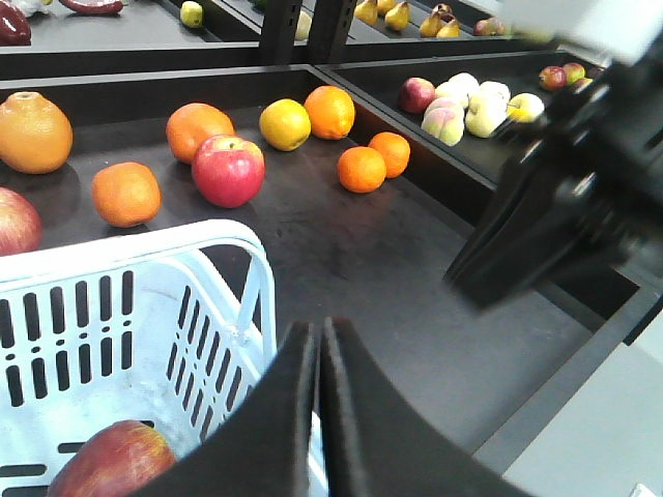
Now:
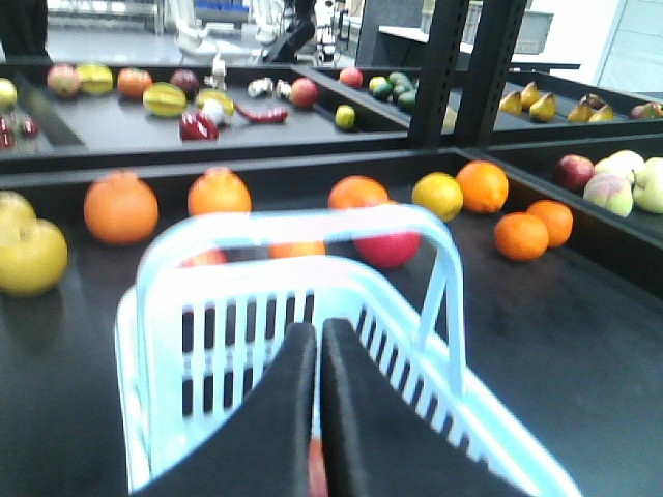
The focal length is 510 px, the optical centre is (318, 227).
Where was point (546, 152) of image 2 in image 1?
[394, 72]
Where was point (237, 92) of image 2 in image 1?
out of view
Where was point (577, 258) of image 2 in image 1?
[410, 187]
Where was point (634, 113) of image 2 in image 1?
[478, 28]
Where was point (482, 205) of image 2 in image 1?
[329, 132]
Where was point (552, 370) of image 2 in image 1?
[377, 306]
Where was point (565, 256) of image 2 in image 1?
[400, 186]
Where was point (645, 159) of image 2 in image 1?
[480, 83]
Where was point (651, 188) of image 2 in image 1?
[480, 114]
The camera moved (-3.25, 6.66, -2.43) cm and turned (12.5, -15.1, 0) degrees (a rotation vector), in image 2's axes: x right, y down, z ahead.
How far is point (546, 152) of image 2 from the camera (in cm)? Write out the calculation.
Same point in image 1: (394, 72)
Lens distortion: small
Without the rotation = (394, 72) rotated by (-12.5, 15.1, 0) degrees = (534, 181)
Disparity in y = 181 - 152 = 29 px
Pixels from centre = 181 - 227 = -46 px
Depth = (focal length * move down - pixels from centre * move ahead) / disparity = (510 * 6.66 - (-46) * (-2.43)) / 29 = (3396.6 - 111.78) / 29 = 3284.82 / 29 = 113.3 cm
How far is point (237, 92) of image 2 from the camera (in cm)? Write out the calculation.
Same point in image 1: out of view, so can't triangulate
Estimated depth ~ 154.9 cm
